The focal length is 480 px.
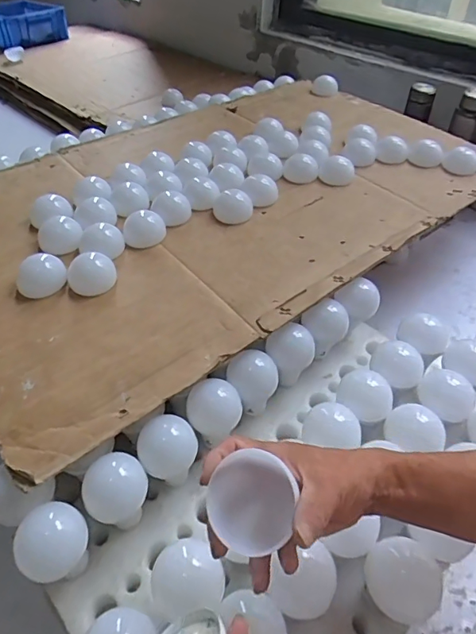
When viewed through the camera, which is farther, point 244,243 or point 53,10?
point 53,10

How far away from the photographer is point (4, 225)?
0.748 meters

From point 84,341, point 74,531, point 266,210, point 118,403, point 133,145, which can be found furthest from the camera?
point 133,145

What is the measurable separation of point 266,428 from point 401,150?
2.046 ft

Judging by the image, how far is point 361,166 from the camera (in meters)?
0.935

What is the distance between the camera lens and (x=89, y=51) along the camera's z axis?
64.71 inches

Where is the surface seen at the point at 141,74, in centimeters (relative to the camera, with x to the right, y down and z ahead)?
(-32.4, -81.2, 150.5)

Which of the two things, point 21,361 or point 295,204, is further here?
point 295,204

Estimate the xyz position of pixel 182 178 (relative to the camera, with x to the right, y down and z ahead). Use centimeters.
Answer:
(-9.8, -24.6, 81.7)

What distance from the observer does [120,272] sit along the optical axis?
0.681 metres

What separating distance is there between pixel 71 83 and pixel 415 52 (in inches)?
40.74

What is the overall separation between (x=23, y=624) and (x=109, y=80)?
143.9cm

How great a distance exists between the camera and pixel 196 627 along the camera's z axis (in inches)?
12.17

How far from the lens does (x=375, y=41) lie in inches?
49.68

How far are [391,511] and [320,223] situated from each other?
18.81 inches

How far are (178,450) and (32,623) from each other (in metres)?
0.246

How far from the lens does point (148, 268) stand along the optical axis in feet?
2.264

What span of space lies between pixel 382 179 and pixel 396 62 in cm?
56.5

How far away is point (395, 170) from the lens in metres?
0.918

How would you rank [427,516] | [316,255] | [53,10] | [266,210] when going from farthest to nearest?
[53,10] > [266,210] > [316,255] > [427,516]

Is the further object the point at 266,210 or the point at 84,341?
the point at 266,210

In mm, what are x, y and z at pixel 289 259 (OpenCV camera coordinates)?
(77, -89, 719)

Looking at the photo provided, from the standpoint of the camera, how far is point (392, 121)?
3.513ft
